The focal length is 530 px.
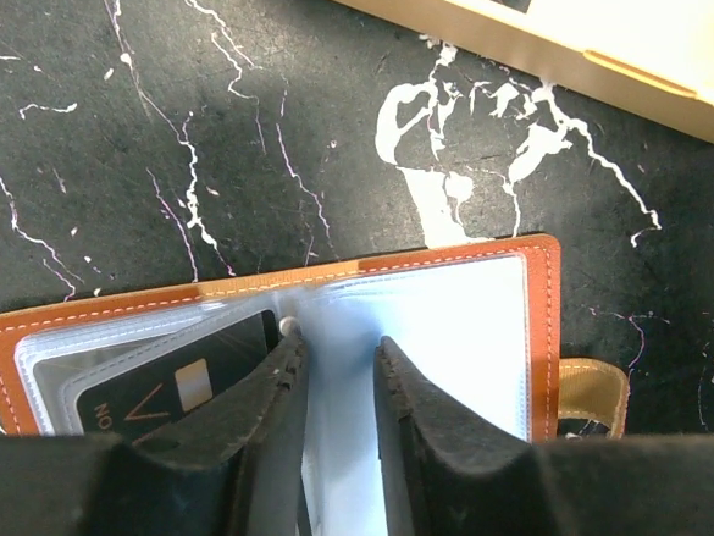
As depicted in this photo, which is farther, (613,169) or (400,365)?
(613,169)

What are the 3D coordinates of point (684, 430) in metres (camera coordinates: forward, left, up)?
(0.184, -0.115, -0.057)

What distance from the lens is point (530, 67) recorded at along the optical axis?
122 millimetres

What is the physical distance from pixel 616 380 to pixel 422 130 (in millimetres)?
98

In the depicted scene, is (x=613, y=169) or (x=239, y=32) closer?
(x=239, y=32)

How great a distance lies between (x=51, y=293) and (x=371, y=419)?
0.306ft

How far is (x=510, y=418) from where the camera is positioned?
0.537ft

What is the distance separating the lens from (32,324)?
0.136 metres

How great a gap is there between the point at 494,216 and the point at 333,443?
0.079 metres

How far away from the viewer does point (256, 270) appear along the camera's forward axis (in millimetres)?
143

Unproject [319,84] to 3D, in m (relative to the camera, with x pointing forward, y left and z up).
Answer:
(0.131, 0.009, 0.045)

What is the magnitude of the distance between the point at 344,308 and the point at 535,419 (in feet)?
0.239

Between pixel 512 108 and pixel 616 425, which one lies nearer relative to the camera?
pixel 512 108

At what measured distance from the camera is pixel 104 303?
138 mm

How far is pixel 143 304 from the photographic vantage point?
139 millimetres

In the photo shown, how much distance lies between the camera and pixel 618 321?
0.544ft

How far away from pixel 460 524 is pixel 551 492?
0.69 inches

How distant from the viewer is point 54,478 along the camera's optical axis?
0.031 meters

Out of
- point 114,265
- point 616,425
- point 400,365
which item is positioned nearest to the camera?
point 400,365

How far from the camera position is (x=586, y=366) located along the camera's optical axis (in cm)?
16.4

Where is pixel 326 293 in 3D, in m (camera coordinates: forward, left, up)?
(0.145, 0.008, -0.007)

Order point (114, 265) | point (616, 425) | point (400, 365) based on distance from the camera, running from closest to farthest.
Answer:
1. point (400, 365)
2. point (114, 265)
3. point (616, 425)

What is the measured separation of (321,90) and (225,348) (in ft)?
0.235
